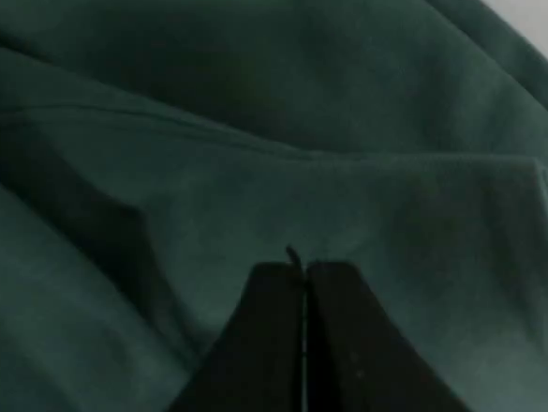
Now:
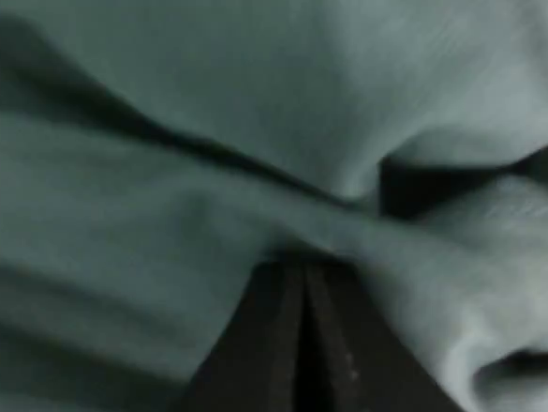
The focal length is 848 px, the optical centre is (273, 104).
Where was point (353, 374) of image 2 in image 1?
on the gripper
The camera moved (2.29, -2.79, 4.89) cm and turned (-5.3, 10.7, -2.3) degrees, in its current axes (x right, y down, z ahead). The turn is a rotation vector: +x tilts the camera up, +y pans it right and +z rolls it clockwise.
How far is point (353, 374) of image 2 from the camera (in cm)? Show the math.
Match in image 1: it moves with the camera, so can't triangulate
Depth ≈ 8.5 cm
